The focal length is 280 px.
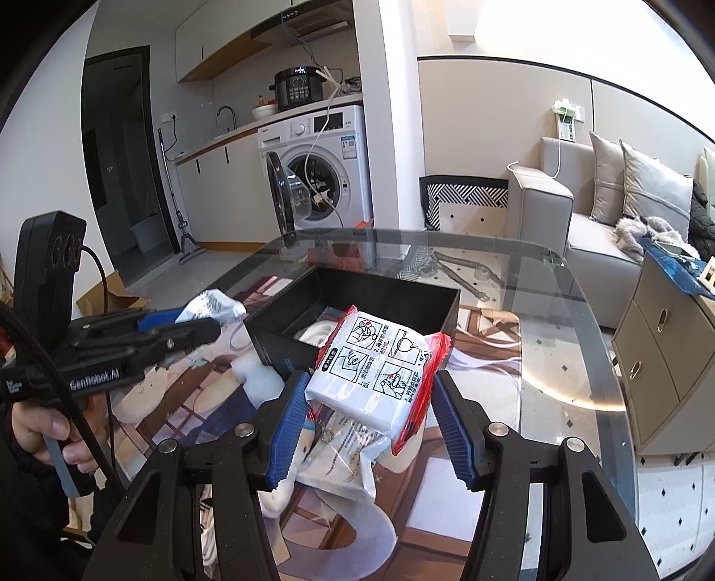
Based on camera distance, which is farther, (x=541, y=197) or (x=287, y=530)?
(x=541, y=197)

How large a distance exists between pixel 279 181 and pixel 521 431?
42.61 inches

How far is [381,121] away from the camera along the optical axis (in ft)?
3.202

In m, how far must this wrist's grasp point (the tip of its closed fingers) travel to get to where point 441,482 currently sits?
0.117

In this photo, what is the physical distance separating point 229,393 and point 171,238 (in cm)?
245.3

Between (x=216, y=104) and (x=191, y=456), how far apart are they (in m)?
2.912

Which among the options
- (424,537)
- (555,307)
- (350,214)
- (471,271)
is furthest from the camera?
(350,214)

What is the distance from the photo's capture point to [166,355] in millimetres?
132

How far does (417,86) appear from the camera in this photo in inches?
45.31

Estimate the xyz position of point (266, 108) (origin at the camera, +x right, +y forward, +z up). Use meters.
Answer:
(-0.588, 1.165, 1.139)

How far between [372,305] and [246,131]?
5.346 feet

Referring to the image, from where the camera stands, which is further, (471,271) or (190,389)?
(471,271)

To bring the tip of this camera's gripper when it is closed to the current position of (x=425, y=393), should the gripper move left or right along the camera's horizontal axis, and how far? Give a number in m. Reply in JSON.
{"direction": "right", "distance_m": 0.022}

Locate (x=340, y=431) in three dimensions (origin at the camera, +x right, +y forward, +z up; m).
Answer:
(-0.025, 0.214, -0.102)

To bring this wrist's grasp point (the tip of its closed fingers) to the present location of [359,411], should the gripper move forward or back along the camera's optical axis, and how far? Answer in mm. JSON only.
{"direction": "back", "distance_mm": 26}

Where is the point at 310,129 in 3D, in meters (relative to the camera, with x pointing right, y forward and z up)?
(-0.280, 1.062, 0.843)

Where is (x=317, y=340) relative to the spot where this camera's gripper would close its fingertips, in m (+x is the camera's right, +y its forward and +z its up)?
(-0.057, 0.158, 0.004)

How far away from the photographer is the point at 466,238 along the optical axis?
56.5cm

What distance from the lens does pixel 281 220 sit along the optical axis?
1338mm

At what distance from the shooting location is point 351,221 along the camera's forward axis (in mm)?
1273

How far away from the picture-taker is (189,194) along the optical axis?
1.815 metres

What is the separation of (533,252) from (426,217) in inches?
49.09

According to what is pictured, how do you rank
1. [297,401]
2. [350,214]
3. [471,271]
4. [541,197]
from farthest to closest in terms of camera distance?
[350,214]
[541,197]
[471,271]
[297,401]

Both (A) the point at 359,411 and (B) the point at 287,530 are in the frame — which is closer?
(A) the point at 359,411

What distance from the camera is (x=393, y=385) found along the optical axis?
110mm

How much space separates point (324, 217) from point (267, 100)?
4.324 ft

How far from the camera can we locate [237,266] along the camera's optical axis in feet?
1.836
